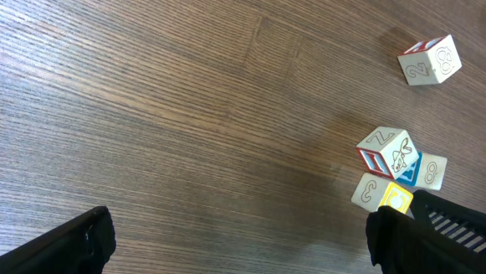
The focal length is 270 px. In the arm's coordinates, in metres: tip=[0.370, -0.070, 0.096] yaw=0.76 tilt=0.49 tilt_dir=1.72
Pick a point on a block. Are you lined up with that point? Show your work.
Block: pixel (379, 192)
Spot straight below the gripper: (200, 162)
Gap right in the image ≈ 0.141 m
Gap up in the image ≈ -0.028 m
Image right, in the arm's axes = (cos(yaw), sin(yaw)) = (cos(0.76), sin(0.76)) = (0.725, 0.689)
Image up, in the arm's axes = (-sin(yaw), cos(yaw)) = (-0.689, 0.725)
Move = gap right * image right + gap up * image up = 0.141 * (0.725, 0.689) + (-0.028) * (-0.689, 0.725) = (0.122, 0.077) m
New position = tip + move = (0.370, -0.070) + (0.122, 0.077) = (0.492, 0.007) m
Length of the move = sqrt(0.122^2 + 0.077^2) = 0.144 m
Lined up (within 0.02 m)? 0.144 >= 0.02, so no
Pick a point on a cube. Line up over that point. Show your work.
Cube: pixel (429, 61)
Spot straight below the gripper: (200, 162)
Gap right in the image ≈ 0.179 m
Gap up in the image ≈ 0.078 m
Image right, in the arm's axes = (cos(yaw), sin(yaw)) = (cos(0.76), sin(0.76)) = (0.725, 0.689)
Image up, in the arm's axes = (-sin(yaw), cos(yaw)) = (-0.689, 0.725)
Move = gap right * image right + gap up * image up = 0.179 * (0.725, 0.689) + 0.078 * (-0.689, 0.725) = (0.076, 0.180) m
New position = tip + move = (0.370, -0.070) + (0.076, 0.180) = (0.446, 0.110) m
Length of the move = sqrt(0.076^2 + 0.180^2) = 0.195 m
Lined up already (within 0.02 m)? 0.195 >= 0.02, so no
